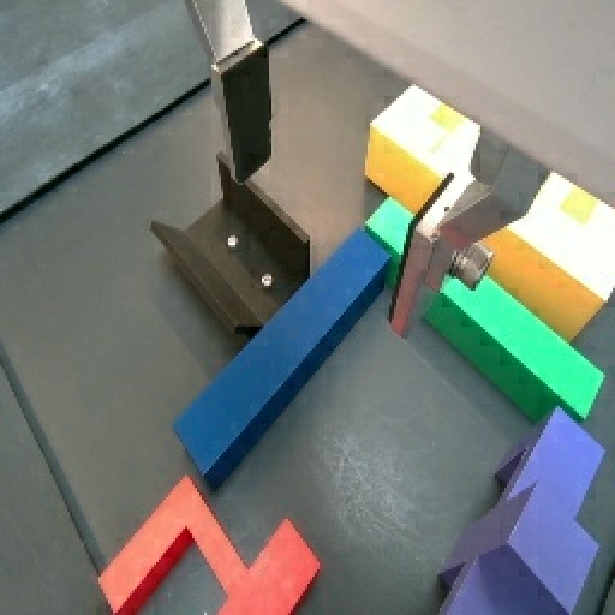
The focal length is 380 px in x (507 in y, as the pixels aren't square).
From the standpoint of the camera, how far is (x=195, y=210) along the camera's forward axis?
0.40 metres

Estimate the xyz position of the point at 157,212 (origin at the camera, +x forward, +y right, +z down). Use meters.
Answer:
(0.394, -0.151, -0.075)

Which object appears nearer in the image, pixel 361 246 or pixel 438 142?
pixel 361 246

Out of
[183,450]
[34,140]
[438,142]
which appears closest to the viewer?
[183,450]

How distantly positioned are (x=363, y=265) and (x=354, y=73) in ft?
0.93

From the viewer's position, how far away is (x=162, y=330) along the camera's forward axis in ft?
1.09

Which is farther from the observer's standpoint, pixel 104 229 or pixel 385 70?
pixel 385 70

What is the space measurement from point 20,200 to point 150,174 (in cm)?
13.3

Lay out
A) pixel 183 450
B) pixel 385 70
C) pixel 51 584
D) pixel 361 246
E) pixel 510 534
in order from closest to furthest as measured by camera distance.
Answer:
pixel 510 534 < pixel 51 584 < pixel 183 450 < pixel 361 246 < pixel 385 70

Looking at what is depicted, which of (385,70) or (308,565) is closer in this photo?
(308,565)

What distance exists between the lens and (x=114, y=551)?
10.14 inches

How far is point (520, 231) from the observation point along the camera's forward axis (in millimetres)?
311

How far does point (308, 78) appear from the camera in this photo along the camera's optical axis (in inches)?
19.67

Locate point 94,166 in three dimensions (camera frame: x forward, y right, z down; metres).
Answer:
(0.422, -0.234, -0.120)

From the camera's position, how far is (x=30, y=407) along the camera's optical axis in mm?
302

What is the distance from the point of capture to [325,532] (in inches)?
10.36

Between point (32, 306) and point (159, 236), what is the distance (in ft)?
0.43

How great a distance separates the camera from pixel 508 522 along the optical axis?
0.18m

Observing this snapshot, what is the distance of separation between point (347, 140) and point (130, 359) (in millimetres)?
298

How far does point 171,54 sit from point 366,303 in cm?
37.5

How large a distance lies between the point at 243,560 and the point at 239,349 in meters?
0.12

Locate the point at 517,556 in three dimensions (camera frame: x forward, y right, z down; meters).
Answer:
(0.168, 0.098, 0.085)

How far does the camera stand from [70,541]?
0.819 ft
